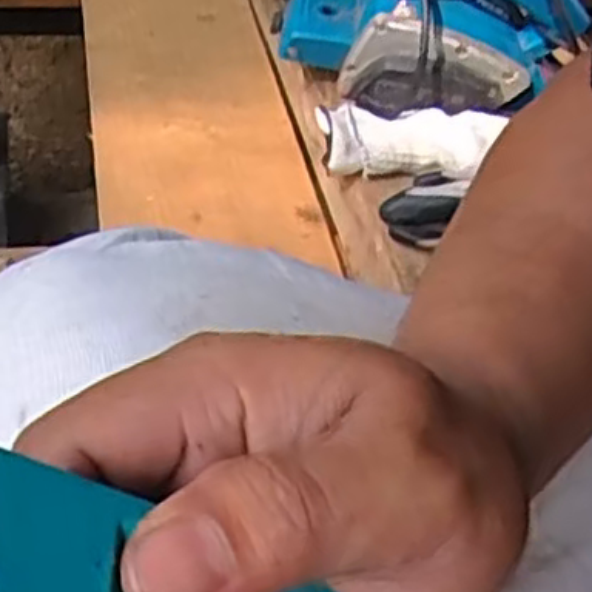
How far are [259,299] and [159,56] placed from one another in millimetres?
725

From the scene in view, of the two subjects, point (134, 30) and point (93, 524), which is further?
point (134, 30)

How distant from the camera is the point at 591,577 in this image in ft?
1.06

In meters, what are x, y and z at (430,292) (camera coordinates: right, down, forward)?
(0.039, -0.002, 0.291)

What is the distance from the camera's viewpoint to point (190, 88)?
0.95 meters

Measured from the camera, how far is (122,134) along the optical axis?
0.86m

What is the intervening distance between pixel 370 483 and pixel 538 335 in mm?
111

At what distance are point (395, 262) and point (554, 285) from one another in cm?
44.7

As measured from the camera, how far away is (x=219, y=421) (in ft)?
0.64

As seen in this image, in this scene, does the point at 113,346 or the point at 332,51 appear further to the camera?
the point at 332,51

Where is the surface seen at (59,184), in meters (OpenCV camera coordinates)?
(-0.568, -0.266, 2.258)

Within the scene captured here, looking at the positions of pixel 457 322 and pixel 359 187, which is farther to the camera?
pixel 359 187

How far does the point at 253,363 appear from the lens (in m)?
0.20

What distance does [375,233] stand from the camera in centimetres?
77.1

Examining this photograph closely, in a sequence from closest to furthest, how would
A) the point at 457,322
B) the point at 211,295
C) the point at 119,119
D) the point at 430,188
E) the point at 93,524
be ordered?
1. the point at 93,524
2. the point at 457,322
3. the point at 211,295
4. the point at 430,188
5. the point at 119,119

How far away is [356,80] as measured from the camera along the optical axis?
2.749 ft

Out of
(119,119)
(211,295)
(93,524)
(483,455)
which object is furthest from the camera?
(119,119)

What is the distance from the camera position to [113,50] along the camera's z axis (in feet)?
3.23

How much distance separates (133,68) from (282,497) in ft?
2.76

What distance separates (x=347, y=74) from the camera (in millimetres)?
847

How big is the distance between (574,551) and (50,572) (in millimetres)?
206

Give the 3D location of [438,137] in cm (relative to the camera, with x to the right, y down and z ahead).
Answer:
(11.8, -13.3, 81.4)

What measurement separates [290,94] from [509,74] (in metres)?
0.22
